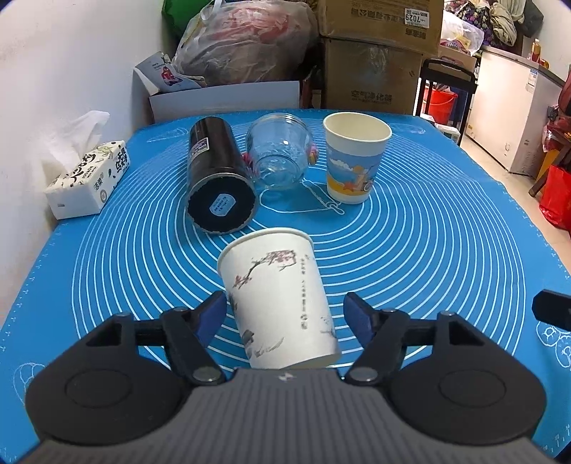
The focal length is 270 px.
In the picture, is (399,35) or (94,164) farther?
(399,35)

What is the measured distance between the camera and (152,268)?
8.89 inches

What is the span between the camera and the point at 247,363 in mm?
164

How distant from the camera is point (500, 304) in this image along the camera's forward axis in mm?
181

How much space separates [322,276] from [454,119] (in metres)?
2.461

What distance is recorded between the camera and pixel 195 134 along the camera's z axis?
1.013ft

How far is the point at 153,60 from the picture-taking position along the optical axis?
431 millimetres

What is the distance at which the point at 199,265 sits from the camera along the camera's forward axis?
0.230 metres

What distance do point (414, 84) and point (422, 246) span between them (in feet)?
1.758

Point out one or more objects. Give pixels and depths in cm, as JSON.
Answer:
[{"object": "blue silicone mat", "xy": [428, 249], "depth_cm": 23.7}]

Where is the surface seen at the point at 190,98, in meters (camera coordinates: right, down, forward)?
(-0.223, -0.310, 0.531)

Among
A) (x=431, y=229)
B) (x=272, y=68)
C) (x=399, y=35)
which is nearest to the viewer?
(x=431, y=229)

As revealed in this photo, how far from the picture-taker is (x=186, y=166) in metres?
0.368

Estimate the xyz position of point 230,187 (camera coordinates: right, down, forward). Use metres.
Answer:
(-0.050, -0.039, 0.230)

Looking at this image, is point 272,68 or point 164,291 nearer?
point 164,291

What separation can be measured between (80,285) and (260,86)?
511 mm

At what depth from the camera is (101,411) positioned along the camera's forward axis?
0.037 metres

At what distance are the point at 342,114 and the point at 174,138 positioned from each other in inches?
13.32
